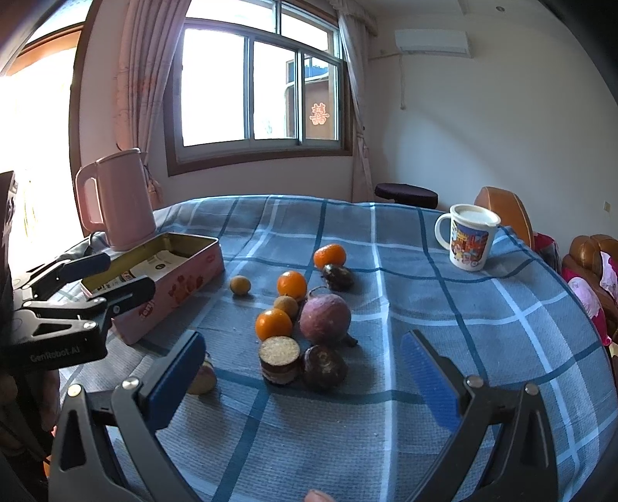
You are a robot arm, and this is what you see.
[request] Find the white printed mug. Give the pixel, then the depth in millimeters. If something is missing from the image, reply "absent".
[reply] (x=469, y=239), 314 millimeters
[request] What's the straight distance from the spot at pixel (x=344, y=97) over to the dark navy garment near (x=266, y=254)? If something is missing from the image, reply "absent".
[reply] absent
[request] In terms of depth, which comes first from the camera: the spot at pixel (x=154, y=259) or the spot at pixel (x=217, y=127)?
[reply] the spot at pixel (x=154, y=259)
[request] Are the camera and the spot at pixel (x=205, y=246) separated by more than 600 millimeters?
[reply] no
